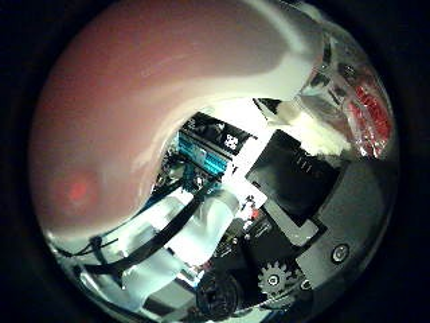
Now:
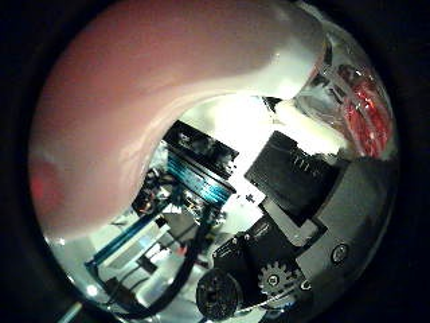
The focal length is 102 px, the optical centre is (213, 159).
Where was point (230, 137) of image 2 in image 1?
[227, 115]
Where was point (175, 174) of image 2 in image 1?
[185, 153]
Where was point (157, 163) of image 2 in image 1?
[171, 143]
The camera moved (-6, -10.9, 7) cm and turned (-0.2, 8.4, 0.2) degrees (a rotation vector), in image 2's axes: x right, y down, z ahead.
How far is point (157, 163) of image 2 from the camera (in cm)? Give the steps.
Same point in image 1: (171, 143)
Lens distortion: too large to triangulate
Depth ≈ 43.8 cm
